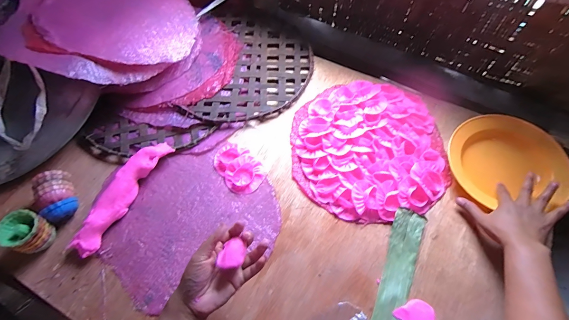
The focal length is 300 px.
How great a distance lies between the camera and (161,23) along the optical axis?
0.680 metres

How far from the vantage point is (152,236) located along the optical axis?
0.555 metres

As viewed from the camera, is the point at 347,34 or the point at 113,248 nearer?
the point at 113,248

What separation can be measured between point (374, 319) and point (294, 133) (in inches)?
15.19

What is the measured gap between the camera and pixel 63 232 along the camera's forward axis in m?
0.567

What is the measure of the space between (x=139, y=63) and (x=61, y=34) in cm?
16.4

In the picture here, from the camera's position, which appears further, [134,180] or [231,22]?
[231,22]

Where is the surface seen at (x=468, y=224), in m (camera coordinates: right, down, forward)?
(0.354, 0.124, 0.573)

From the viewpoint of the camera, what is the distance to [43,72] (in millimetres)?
560

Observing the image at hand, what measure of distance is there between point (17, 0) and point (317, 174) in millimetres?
818

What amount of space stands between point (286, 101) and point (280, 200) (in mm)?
238

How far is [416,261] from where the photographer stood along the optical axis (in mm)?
542

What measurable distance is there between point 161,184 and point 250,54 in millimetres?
392

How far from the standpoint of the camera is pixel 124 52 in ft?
1.981

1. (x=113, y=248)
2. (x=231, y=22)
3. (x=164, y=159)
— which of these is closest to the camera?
(x=113, y=248)

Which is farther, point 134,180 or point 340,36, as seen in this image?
point 340,36

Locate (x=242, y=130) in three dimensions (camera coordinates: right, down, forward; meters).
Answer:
(-0.094, -0.067, 0.671)

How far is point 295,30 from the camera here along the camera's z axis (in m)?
0.806

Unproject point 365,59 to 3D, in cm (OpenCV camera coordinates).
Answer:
(25.1, -31.2, 92.4)

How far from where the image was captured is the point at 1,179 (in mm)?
592

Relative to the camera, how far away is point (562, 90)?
683 millimetres

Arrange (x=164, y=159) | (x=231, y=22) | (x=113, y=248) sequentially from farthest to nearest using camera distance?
(x=231, y=22)
(x=164, y=159)
(x=113, y=248)

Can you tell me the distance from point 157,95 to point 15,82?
25.3 centimetres
